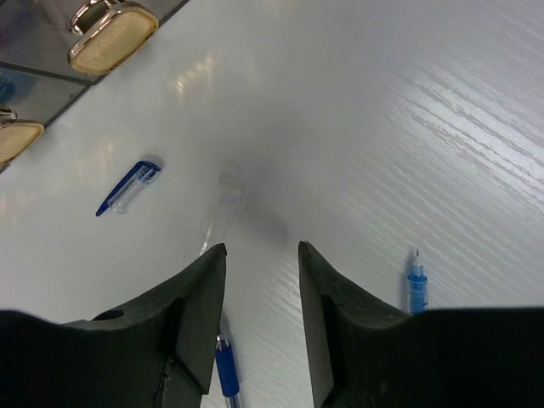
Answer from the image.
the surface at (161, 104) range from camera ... 6.9 inches
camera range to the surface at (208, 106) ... 6.7 inches
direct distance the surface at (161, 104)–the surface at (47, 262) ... 5.1 inches
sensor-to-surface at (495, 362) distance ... 1.2 inches
